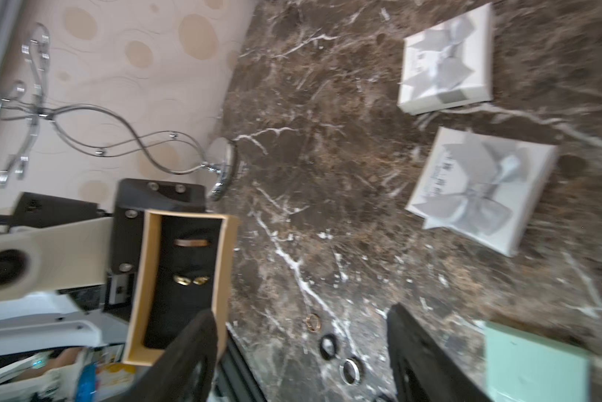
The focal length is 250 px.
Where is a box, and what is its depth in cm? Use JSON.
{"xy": [446, 77], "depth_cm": 21.9}
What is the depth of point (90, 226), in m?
0.190
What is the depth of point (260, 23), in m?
0.643
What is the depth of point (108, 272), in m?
0.199
